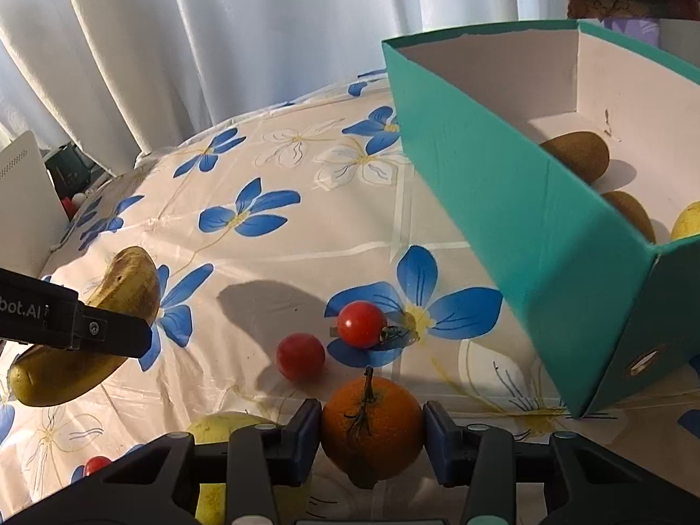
Query: Suppose the picture is shown in a mirror. Does the yellow fruit @ (x=45, y=377) then appear on the left?
(1) yes
(2) no
Result: 2
Query: If the arm adds an item to the right end of the row formed by the tomato @ (x=301, y=355) and the yellow fruit @ (x=45, y=377), which one does it go next to, the tomato @ (x=301, y=355) or the yellow fruit @ (x=45, y=377)?
(1) the yellow fruit
(2) the tomato
Result: 2
Query: Sorting items by how far they are from the camera, closest first, does the tomato @ (x=301, y=355) come after the yellow fruit @ (x=45, y=377)?
(1) yes
(2) no
Result: 1
Query: With only the camera's flash lighting them and equally reflective surfaces, which should I tell someone will look brighter, the tomato @ (x=301, y=355) or the yellow fruit @ (x=45, y=377)?
(1) the yellow fruit
(2) the tomato
Result: 1
Query: Hooking the teal box @ (x=613, y=309) and towing it rightward across the picture would take it which way, toward the centre or away from the centre?
(1) away from the centre
(2) toward the centre
Result: 1
